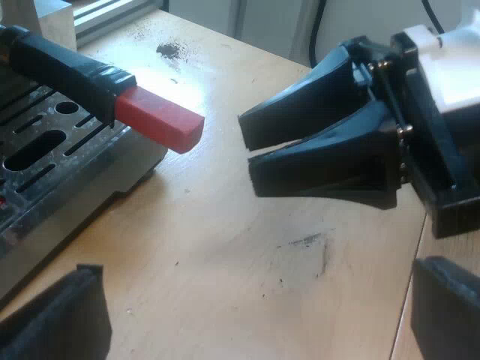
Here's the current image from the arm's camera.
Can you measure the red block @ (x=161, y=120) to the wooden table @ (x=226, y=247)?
about 17 centimetres
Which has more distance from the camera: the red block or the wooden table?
the wooden table
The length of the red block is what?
about 5 centimetres
